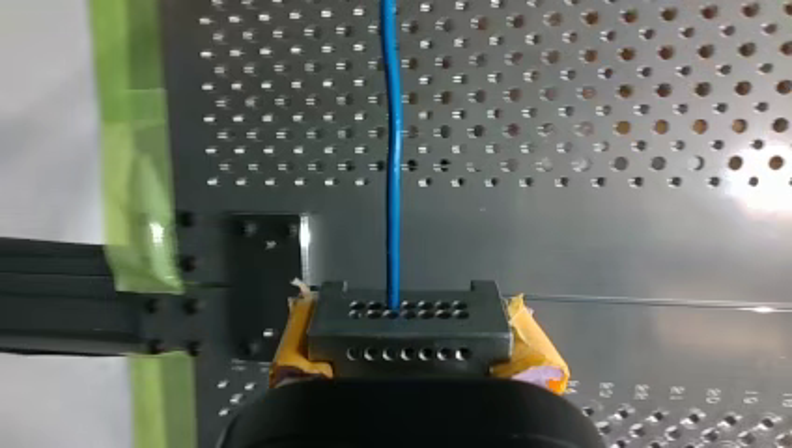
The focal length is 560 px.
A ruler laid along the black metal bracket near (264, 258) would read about 9.6 centimetres.
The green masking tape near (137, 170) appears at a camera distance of 37.7 centimetres.
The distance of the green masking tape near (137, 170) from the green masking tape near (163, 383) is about 15.0 centimetres.
